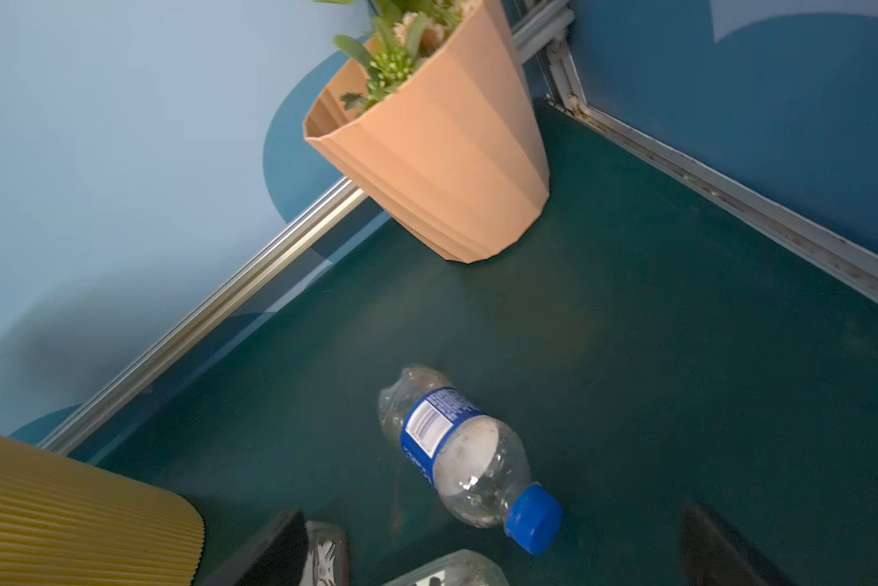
The approach-axis offset between the TCP and the blue cap is 7.7 cm.
To line the gripper up with the blue cap, it needs to move 3.2 cm right.
